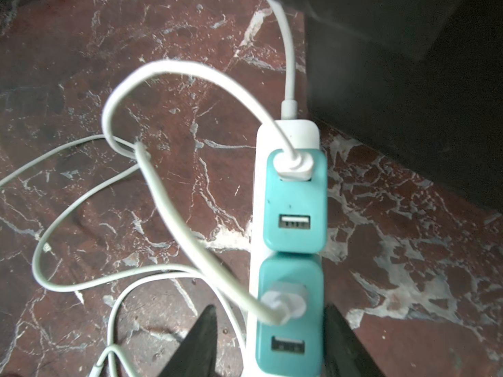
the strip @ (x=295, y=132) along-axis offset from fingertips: 81mm.
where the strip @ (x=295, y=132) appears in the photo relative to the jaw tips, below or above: Above.
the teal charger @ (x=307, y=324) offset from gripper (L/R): Right by 14mm.
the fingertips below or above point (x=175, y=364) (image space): Above.
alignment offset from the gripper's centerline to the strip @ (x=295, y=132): Right by 16mm, up by 51mm.
